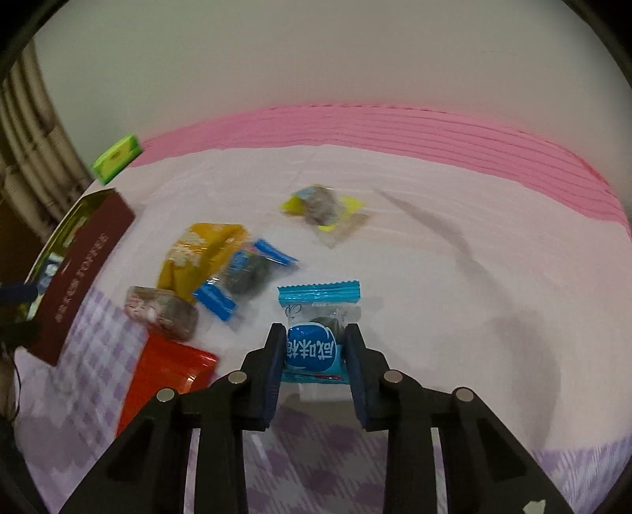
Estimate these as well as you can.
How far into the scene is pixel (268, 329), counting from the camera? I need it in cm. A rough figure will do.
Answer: About 14 cm from the camera.
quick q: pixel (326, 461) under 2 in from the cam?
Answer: No.
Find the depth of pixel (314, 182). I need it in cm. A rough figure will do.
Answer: About 21 cm.
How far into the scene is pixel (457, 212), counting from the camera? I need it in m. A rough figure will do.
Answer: 0.16 m from the camera.
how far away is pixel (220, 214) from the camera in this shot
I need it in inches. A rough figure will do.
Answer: Roughly 8 in.
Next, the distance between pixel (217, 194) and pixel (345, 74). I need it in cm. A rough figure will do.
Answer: Around 27 cm.
